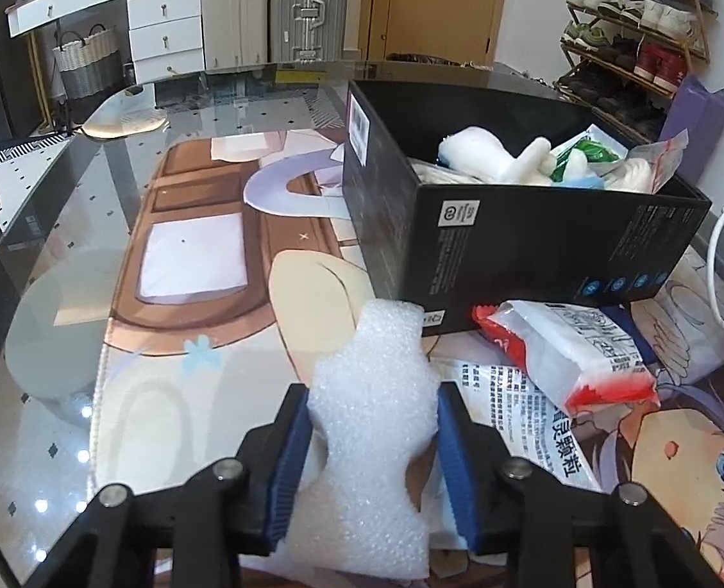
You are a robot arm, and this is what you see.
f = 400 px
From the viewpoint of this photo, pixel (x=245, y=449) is 0.088 m away.
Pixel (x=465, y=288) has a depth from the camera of 0.144 m.
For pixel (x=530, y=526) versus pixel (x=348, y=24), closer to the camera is pixel (x=530, y=526).
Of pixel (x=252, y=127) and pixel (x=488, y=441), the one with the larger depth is pixel (x=252, y=127).
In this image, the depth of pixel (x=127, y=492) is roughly 0.065 m.
